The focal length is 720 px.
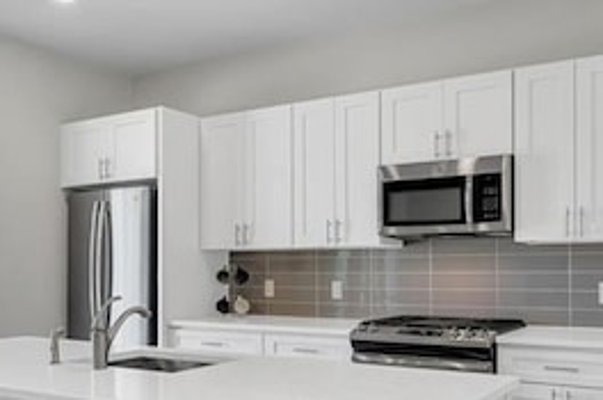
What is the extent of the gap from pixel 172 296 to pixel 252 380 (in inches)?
99.5

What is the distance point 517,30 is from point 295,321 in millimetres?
2104

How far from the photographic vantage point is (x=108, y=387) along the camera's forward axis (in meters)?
1.97

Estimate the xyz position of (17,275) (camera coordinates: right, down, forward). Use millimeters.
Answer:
(-1857, 507, 4724)

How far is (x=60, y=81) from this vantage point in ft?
17.1

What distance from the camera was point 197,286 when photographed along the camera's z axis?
477 centimetres

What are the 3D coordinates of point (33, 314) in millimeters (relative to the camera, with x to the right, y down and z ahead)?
(-1801, 779, 4813)

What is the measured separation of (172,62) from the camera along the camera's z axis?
544 cm

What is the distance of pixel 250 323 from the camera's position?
430 cm

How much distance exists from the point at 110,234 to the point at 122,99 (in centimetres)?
141

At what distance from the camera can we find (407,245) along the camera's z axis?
170 inches

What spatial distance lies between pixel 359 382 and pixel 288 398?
0.31 meters

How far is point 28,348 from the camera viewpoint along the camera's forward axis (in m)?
2.82

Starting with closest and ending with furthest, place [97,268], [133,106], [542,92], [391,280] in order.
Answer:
[97,268], [542,92], [391,280], [133,106]

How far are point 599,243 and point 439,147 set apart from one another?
0.96 meters

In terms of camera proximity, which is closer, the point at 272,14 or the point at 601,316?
the point at 601,316

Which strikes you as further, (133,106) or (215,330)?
(133,106)

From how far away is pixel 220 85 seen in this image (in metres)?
5.30

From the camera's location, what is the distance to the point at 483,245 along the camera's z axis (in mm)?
4081

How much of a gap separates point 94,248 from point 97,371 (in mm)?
411

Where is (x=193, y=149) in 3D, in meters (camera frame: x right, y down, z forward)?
(-0.70, -0.30, 4.80)

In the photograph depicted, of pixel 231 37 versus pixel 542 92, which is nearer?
pixel 542 92

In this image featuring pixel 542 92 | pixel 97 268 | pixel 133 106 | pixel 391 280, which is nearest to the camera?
pixel 97 268
